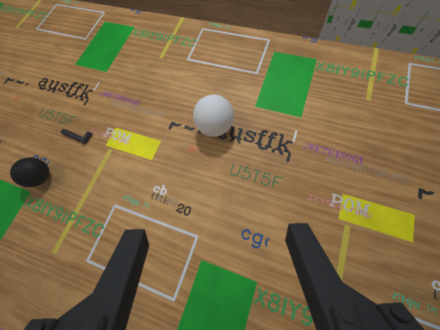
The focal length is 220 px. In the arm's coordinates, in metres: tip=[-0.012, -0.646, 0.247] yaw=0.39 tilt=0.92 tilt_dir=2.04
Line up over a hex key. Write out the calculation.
Hex key: pixel (78, 137)
Going straight down, the gripper lands at: (234, 242)
Offset right in the image ~ -0.233 m
Offset up in the image ~ 0.165 m
Image right, in the arm's axes = (cos(yaw), sin(yaw)) = (cos(0.39), sin(0.39)) = (0.925, 0.380)
Image up, in the arm's axes = (-sin(yaw), cos(yaw)) = (-0.380, 0.925)
Move = offset right * image right + offset up * image up = -0.233 * (0.925, 0.380) + 0.165 * (-0.380, 0.925) = (-0.278, 0.064) m
Goal = tip + move = (-0.012, -0.646) + (-0.278, 0.064) = (-0.290, -0.582) m
Length of the move = sqrt((-0.278)**2 + 0.064**2) = 0.285 m
Lined up before the move (within 0.02 m)? 0.285 >= 0.02, so no
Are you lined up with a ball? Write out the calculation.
Ball: pixel (213, 115)
Going straight down, the gripper lands at: (234, 242)
Offset right in the image ~ -0.014 m
Offset up in the image ~ 0.152 m
Image right, in the arm's axes = (cos(yaw), sin(yaw)) = (cos(0.39), sin(0.39)) = (0.925, 0.380)
Image up, in the arm's axes = (-sin(yaw), cos(yaw)) = (-0.380, 0.925)
Move = offset right * image right + offset up * image up = -0.014 * (0.925, 0.380) + 0.152 * (-0.380, 0.925) = (-0.071, 0.135) m
Goal = tip + move = (-0.012, -0.646) + (-0.071, 0.135) = (-0.083, -0.511) m
Length of the move = sqrt((-0.071)**2 + 0.135**2) = 0.153 m
Lined up (within 0.02 m)? 0.153 >= 0.02, so no
